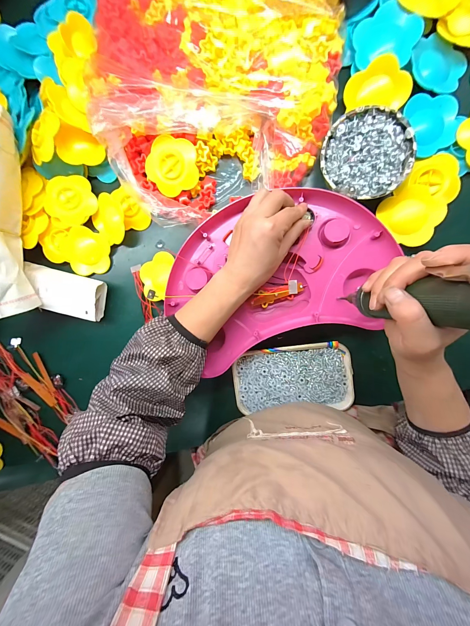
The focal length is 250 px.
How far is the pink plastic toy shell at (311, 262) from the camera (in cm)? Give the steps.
Edge pixels: (164, 314), (400, 247)
Physical span: about 35.5 cm
Apparent span = sqrt((400 - 164)^2 + (314 - 247)^2) = 245 px
Depth = focal length * physical span / apparent span = 250 * 35.5 / 245 = 36.2 cm
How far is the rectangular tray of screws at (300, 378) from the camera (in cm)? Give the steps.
Edge pixels: (233, 387), (352, 374)
Physical span: about 18.8 cm
Apparent span = sqrt((352 - 233)^2 + (387 - 374)^2) = 120 px
Depth = focal length * physical span / apparent span = 250 * 18.8 / 120 = 39.2 cm
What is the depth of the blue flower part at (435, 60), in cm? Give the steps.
Edge pixels: (412, 49), (458, 84)
Physical span: about 7.7 cm
Apparent span = sqrt((458 - 412)^2 + (84 - 49)^2) = 58 px
Depth = focal length * physical span / apparent span = 250 * 7.7 / 58 = 33.2 cm
